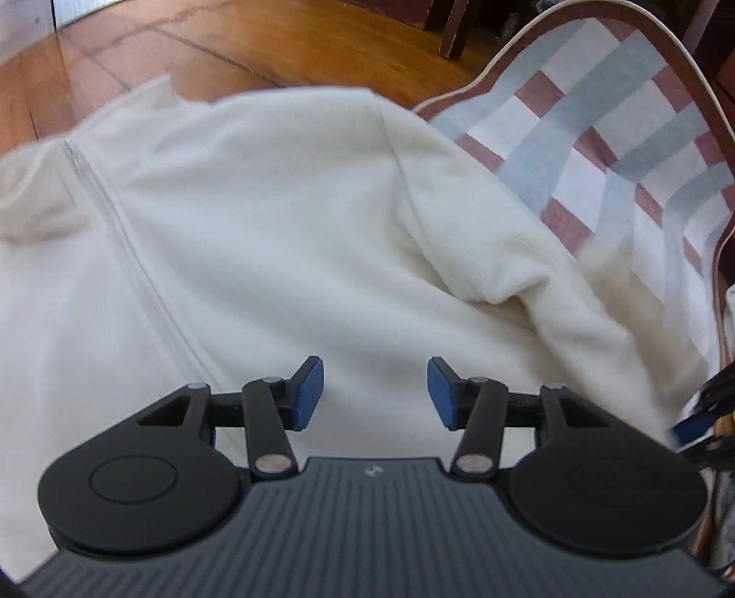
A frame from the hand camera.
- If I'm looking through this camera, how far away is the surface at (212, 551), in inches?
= 1.5
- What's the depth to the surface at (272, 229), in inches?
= 7.3
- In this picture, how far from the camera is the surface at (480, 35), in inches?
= 25.0
